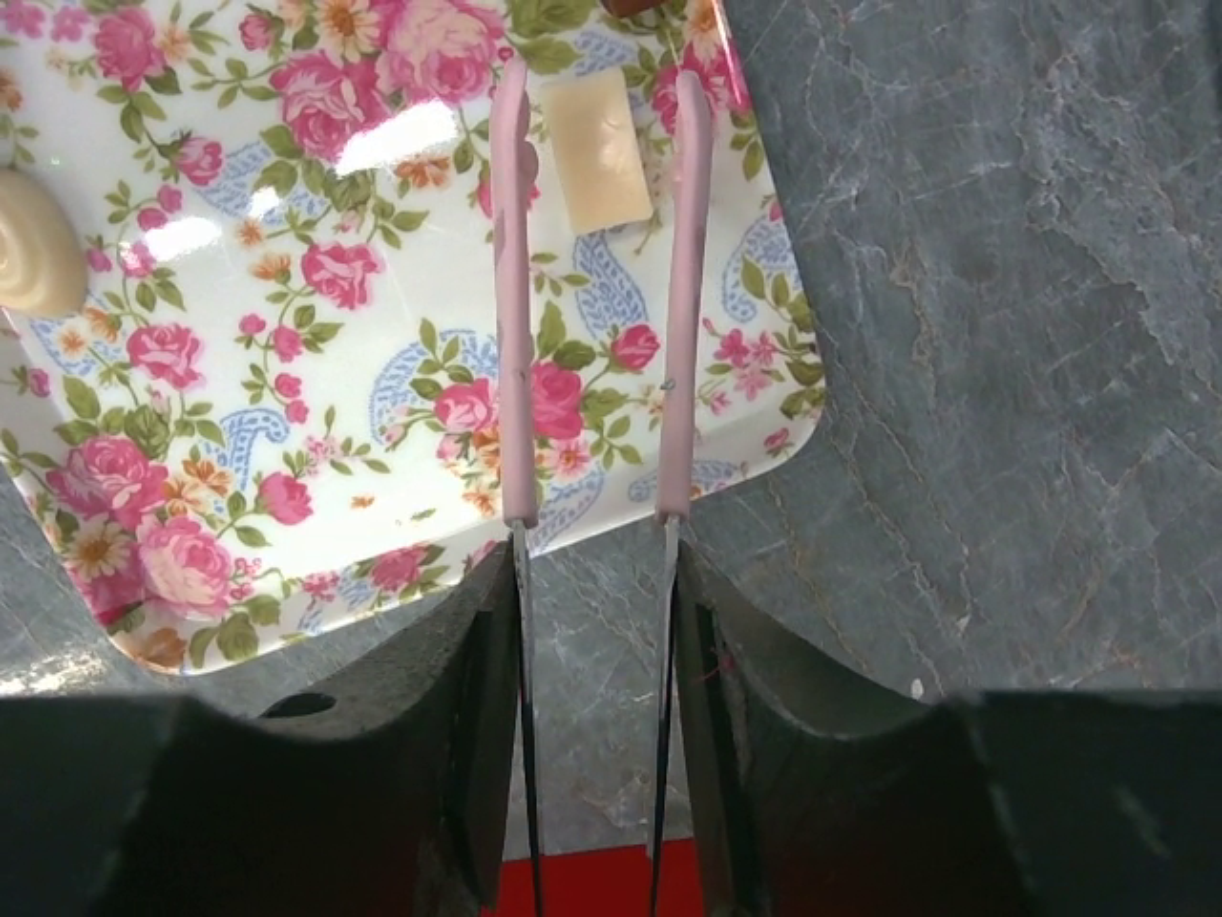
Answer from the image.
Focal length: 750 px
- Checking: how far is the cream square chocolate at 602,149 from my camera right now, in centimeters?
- 19 cm
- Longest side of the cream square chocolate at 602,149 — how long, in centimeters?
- 4 cm
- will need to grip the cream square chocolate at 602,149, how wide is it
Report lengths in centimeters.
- 2 cm
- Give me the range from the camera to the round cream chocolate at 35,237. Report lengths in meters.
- 0.18 m
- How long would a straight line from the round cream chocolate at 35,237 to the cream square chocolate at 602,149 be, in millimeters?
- 143 mm
